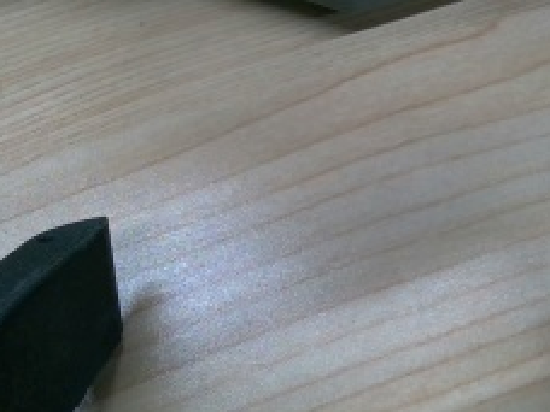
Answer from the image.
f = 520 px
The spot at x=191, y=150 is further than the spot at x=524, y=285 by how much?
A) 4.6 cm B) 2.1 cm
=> B) 2.1 cm
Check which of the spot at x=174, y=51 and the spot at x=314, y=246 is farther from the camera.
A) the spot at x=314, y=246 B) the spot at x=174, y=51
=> B) the spot at x=174, y=51
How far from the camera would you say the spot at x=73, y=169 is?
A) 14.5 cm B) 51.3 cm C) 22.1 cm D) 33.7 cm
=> A) 14.5 cm
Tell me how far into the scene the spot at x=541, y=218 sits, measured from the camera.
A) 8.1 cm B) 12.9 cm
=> B) 12.9 cm
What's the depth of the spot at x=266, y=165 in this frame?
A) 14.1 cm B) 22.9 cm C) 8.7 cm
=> A) 14.1 cm
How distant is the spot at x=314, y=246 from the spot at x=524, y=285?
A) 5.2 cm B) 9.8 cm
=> A) 5.2 cm
